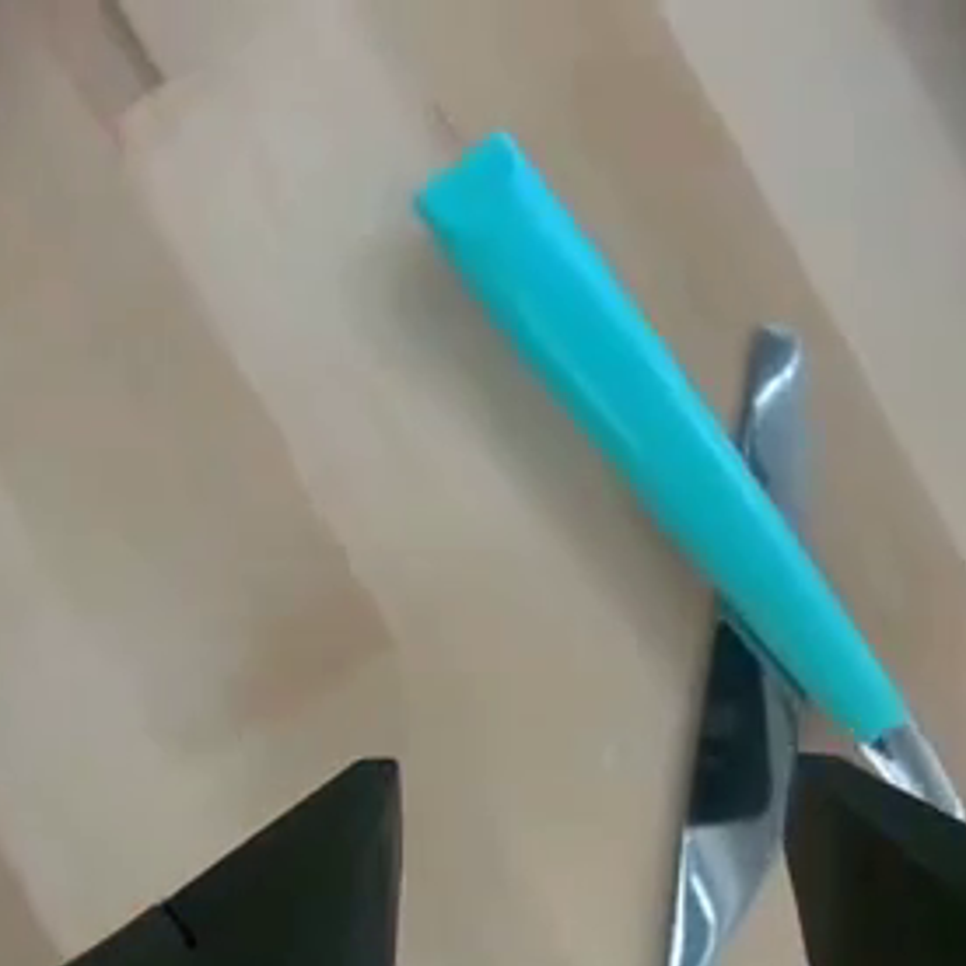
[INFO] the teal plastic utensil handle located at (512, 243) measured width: 0.016 meters
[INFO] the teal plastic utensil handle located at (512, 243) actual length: 0.113 meters
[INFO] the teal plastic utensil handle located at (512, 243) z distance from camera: 0.174 meters
